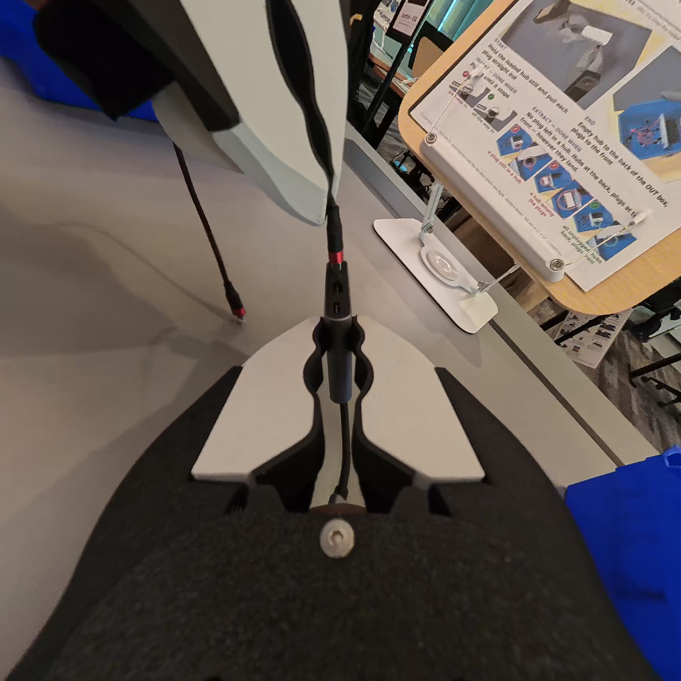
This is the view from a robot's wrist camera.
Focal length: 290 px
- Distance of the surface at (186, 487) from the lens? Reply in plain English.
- 6.0 cm.
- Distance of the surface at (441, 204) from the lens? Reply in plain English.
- 254.1 cm.
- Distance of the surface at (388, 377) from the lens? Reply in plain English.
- 9.0 cm.
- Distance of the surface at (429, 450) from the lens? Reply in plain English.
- 6.8 cm.
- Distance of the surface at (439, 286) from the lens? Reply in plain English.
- 42.8 cm.
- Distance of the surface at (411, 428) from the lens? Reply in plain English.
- 7.4 cm.
